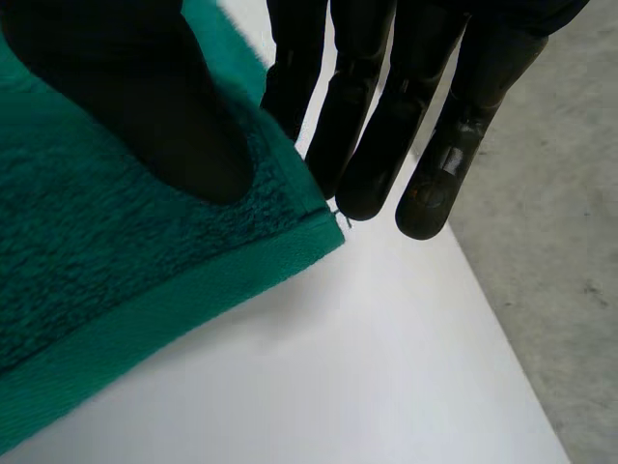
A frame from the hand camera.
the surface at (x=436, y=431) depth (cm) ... 23
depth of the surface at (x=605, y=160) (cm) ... 42
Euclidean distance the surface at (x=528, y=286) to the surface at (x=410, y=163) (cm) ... 21
